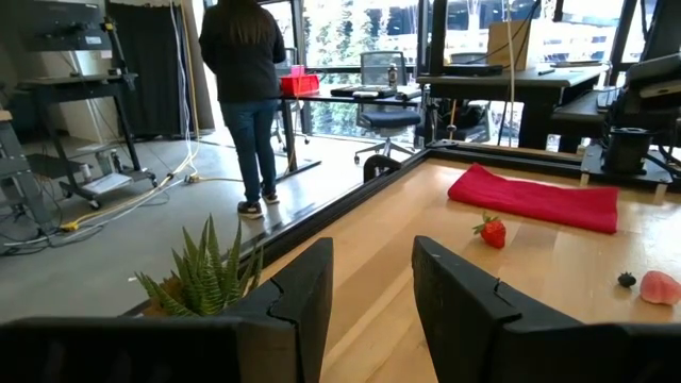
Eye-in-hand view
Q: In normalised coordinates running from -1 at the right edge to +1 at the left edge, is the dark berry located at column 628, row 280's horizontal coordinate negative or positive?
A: negative
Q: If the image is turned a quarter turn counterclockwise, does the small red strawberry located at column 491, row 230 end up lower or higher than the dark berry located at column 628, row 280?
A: lower
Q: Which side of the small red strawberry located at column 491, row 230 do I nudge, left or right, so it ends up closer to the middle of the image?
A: right
